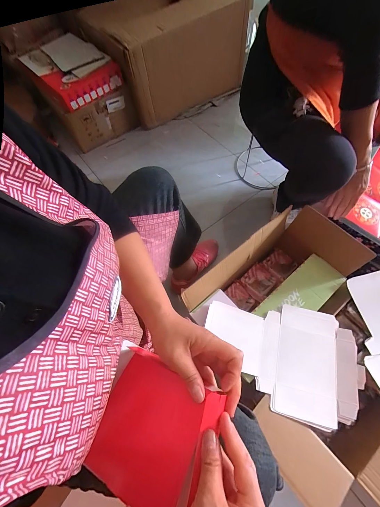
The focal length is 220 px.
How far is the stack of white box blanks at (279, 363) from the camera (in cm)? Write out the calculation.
Edge pixels: (210, 332), (352, 332)
Real span ≈ 33.4 cm
Span in the image = 352 - 210 = 142 px
Distance from the camera = focal length × real span / span in the image = 220 × 33.4 / 142 = 51.7 cm
